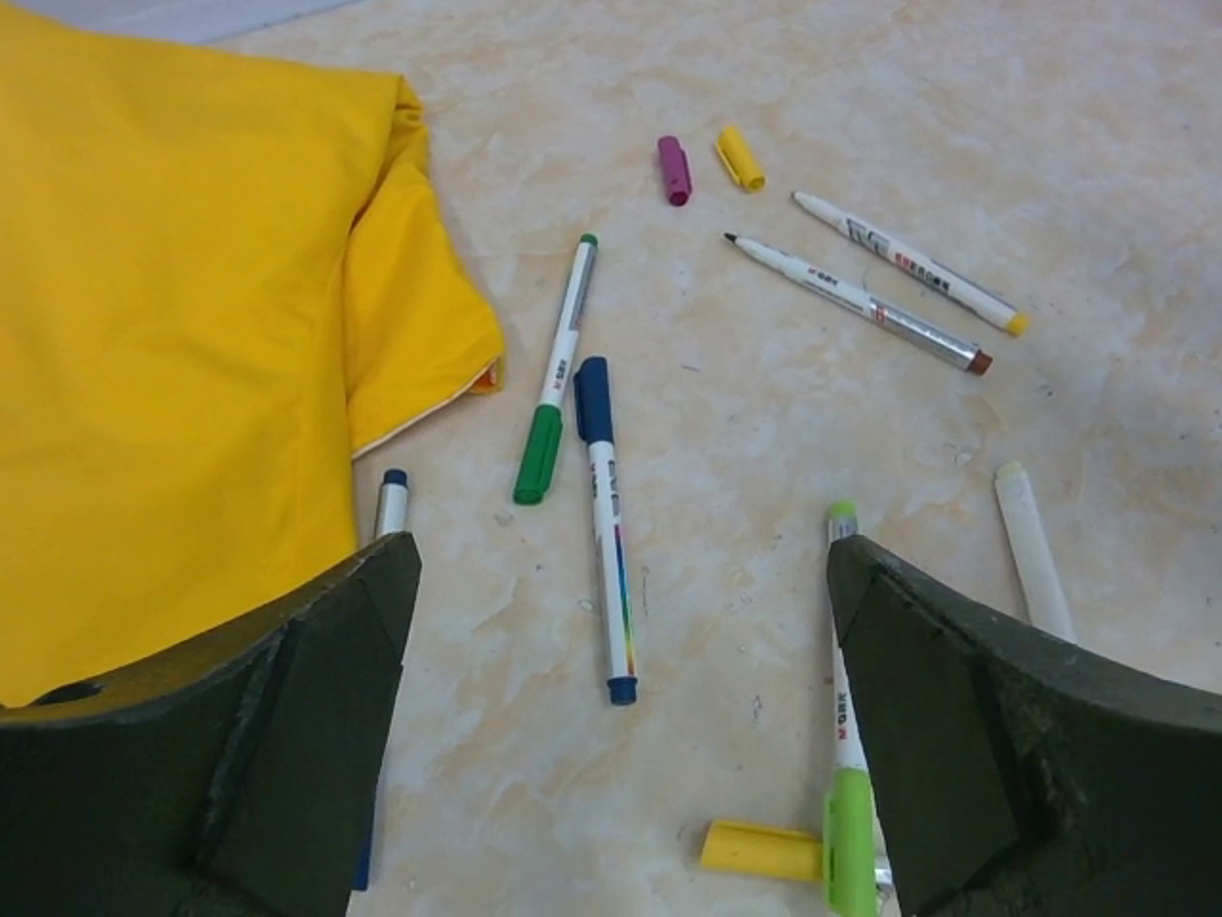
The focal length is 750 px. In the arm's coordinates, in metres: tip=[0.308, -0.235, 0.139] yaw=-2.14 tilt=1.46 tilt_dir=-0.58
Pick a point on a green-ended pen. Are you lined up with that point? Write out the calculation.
Green-ended pen: at (537, 469)
Where the gripper would land if it went straight down: (619, 717)
Offset right in the picture ≈ -0.033 m
Offset up in the picture ≈ 0.088 m
Picture right, in the arm's axes = (cos(yaw), sin(yaw)) = (cos(-2.14), sin(-2.14)) = (-0.539, -0.842)
Picture up, in the arm's axes = (-sin(yaw), cos(yaw)) = (0.842, -0.539)
Move = offset right × picture right + offset up × picture up = -0.033 × (-0.539, -0.842) + 0.088 × (0.842, -0.539) = (0.092, -0.020) m
Goal = tip + move = (0.308, -0.235) + (0.092, -0.020) = (0.400, -0.255) m
Distance to move = √(0.092² + (-0.020)²) = 0.094 m
Lined up (within 0.02 m)? 0.094 ≥ 0.02, so no
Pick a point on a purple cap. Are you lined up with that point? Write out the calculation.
Purple cap: at (676, 180)
Where the gripper would land if it went straight down: (619, 717)
Offset right in the picture ≈ 0.027 m
Offset up in the picture ≈ 0.257 m
Picture right, in the arm's axes = (cos(yaw), sin(yaw)) = (cos(-2.14), sin(-2.14)) = (-0.539, -0.842)
Picture up, in the arm's axes = (-sin(yaw), cos(yaw)) = (0.842, -0.539)
Move = offset right × picture right + offset up × picture up = 0.027 × (-0.539, -0.842) + 0.257 × (0.842, -0.539) = (0.202, -0.161) m
Goal = tip + move = (0.308, -0.235) + (0.202, -0.161) = (0.510, -0.396) m
Distance to move = √(0.202² + (-0.161)²) = 0.258 m
Lined up (within 0.02 m)? 0.258 ≥ 0.02, so no
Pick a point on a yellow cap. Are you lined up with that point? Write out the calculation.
Yellow cap: at (739, 163)
Where the gripper would land if it went straight down: (619, 717)
Offset right in the picture ≈ 0.060 m
Offset up in the picture ≈ 0.273 m
Picture right, in the arm's axes = (cos(yaw), sin(yaw)) = (cos(-2.14), sin(-2.14)) = (-0.539, -0.842)
Picture up, in the arm's axes = (-sin(yaw), cos(yaw)) = (0.842, -0.539)
Move = offset right × picture right + offset up × picture up = 0.060 × (-0.539, -0.842) + 0.273 × (0.842, -0.539) = (0.198, -0.198) m
Goal = tip + move = (0.308, -0.235) + (0.198, -0.198) = (0.506, -0.433) m
Distance to move = √(0.198² + (-0.198)²) = 0.280 m
Lined up (within 0.02 m)? 0.280 ≥ 0.02, so no
